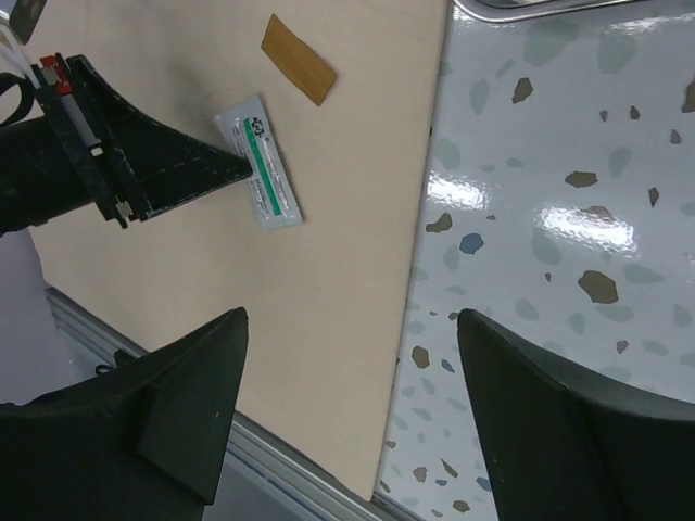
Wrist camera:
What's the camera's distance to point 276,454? 18.6 in
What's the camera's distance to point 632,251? 8.2 in
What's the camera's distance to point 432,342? 11.7 in
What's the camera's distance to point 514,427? 3.8 in
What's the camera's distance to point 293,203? 12.3 in
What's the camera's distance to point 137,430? 2.9 in
